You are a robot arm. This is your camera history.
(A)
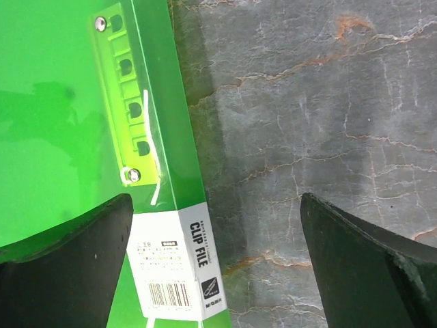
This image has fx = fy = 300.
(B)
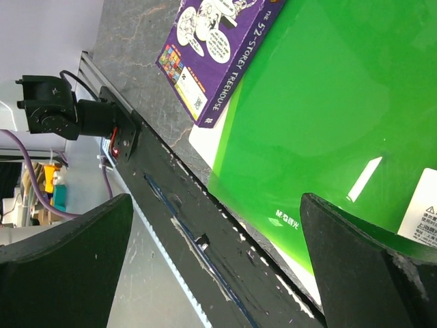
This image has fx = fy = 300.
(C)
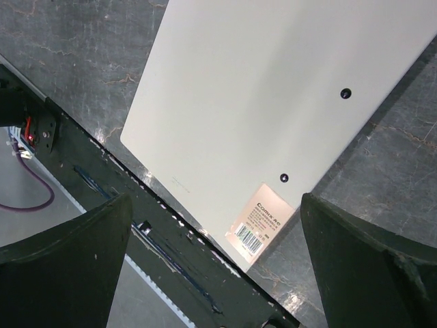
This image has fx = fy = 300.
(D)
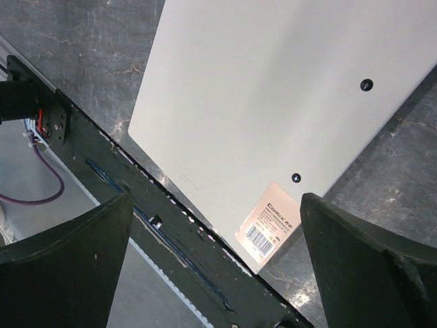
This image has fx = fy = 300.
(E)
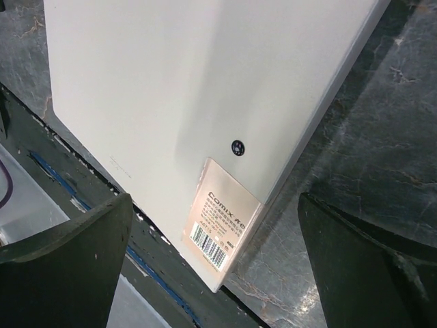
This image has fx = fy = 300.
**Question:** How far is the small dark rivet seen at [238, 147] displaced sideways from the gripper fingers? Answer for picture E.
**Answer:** Right: 11 millimetres

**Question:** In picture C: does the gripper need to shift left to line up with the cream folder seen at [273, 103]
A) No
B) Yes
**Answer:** A

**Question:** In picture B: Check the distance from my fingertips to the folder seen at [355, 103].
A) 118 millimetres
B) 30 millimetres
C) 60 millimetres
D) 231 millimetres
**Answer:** A

